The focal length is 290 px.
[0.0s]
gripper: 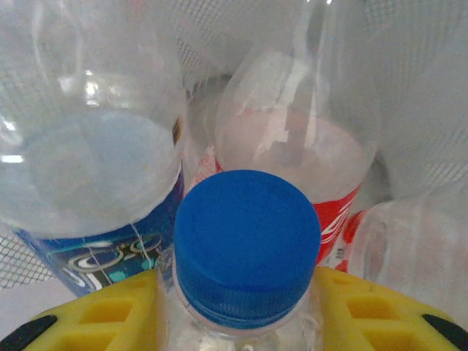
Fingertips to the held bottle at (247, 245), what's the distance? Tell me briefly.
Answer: Looks like 0.040 m.
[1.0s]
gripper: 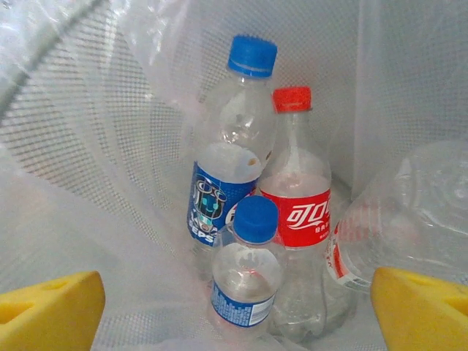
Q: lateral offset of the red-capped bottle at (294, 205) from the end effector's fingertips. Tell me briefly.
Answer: My estimate is 0.047 m right.
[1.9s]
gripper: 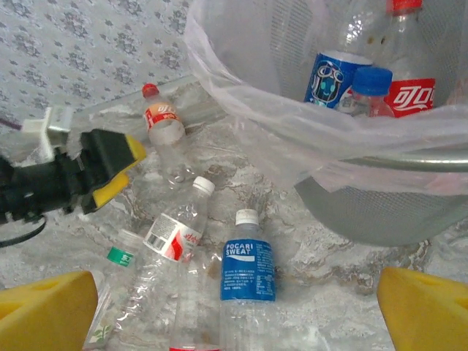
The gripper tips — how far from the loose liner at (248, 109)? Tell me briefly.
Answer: Estimated at 0.075 m.
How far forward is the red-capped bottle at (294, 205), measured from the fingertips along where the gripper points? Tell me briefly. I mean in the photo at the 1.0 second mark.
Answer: 0.128 m from the fingertips.
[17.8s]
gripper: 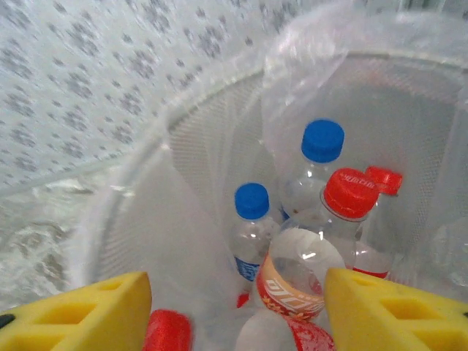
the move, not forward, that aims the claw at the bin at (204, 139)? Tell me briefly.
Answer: Adjust 0.024 m left and 0.004 m up.
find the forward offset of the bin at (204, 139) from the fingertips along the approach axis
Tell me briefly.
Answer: Approximately 0.140 m.
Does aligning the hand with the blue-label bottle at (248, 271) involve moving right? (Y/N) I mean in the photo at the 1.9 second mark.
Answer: Y.
